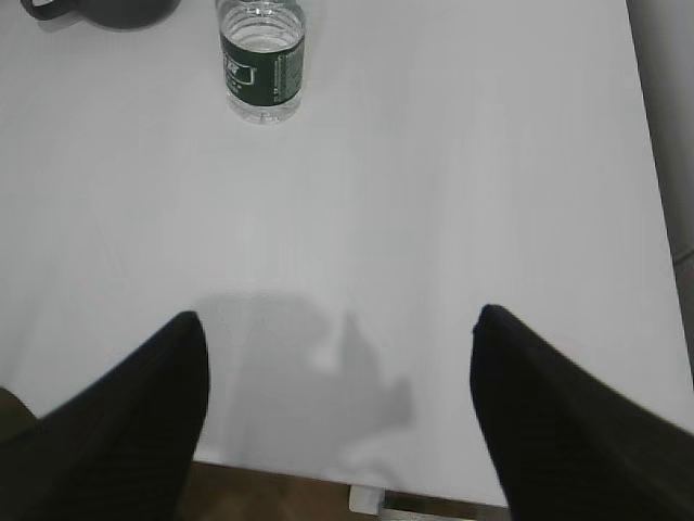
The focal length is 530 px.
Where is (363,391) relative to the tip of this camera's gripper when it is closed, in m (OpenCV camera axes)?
(0.010, 0.068, 0.210)

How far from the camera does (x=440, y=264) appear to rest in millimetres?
374

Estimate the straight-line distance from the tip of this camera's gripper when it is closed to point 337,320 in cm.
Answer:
23.0

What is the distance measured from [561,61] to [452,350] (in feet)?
0.940

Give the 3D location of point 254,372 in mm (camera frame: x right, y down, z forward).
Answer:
(-59, 82, 330)

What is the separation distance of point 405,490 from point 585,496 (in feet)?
0.849

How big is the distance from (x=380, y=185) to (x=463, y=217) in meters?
0.066

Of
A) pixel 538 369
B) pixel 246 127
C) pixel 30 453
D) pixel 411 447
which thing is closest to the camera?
pixel 30 453

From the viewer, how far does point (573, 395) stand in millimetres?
83

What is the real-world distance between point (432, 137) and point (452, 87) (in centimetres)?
5.7

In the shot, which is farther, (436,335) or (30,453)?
(436,335)

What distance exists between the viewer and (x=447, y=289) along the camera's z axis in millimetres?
366

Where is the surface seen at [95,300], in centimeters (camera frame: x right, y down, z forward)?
(-16.1, 3.8, 34.1)

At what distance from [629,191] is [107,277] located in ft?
1.265

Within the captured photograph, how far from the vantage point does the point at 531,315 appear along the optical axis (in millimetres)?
363

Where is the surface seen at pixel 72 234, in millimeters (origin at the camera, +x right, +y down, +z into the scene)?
(-186, -4, 359)

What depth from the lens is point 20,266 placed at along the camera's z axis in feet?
1.137

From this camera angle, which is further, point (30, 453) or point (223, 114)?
point (223, 114)

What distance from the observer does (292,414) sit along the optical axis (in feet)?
1.054

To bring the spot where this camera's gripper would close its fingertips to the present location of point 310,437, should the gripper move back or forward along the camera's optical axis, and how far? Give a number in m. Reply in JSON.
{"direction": "forward", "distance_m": 0.195}

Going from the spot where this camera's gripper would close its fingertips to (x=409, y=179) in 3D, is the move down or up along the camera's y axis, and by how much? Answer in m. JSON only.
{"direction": "up", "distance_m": 0.072}

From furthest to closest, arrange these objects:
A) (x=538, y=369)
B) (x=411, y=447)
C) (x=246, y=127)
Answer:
1. (x=246, y=127)
2. (x=411, y=447)
3. (x=538, y=369)

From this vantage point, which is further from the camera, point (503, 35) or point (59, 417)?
point (503, 35)

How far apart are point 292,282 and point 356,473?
124 millimetres

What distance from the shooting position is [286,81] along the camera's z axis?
14.92 inches

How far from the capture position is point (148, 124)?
0.404 m

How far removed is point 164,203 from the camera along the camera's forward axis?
14.80 inches
